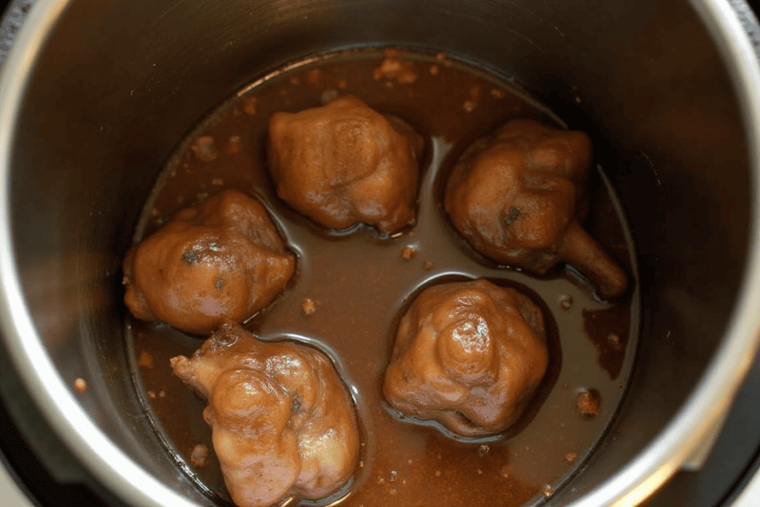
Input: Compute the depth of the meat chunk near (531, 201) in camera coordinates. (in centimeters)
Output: 51.7 cm
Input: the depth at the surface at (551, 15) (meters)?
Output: 0.522 m
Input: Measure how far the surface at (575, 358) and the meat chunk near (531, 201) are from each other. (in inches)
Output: 2.7 in
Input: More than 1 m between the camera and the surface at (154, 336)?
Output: nope
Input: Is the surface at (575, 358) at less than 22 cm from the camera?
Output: nope
